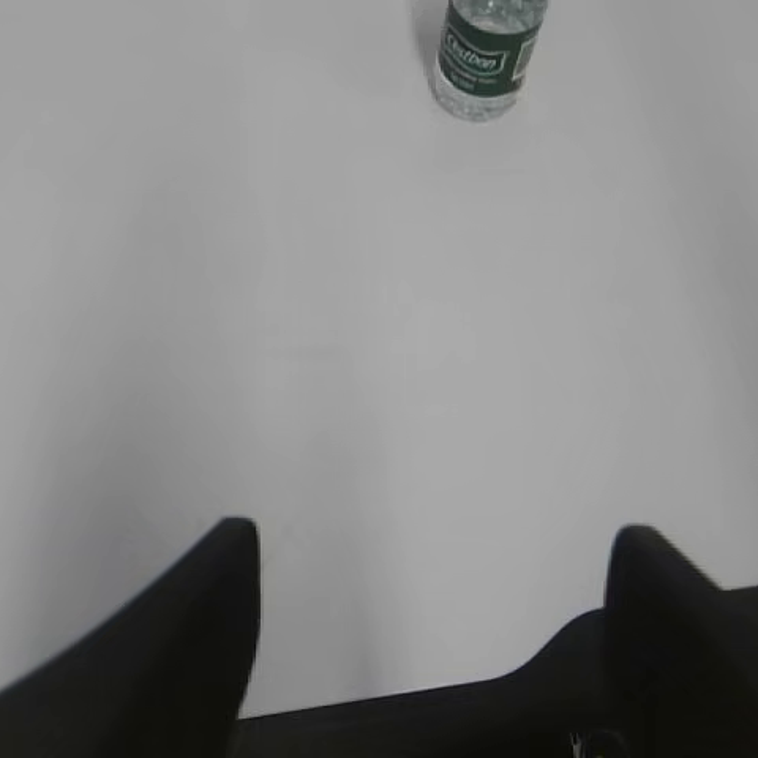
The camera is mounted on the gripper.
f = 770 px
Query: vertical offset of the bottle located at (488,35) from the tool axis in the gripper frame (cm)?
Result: Up: 8.2 cm.
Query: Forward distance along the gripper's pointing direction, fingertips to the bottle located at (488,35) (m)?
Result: About 0.378 m.
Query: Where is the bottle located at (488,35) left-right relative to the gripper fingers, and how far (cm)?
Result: Right: 3.0 cm.
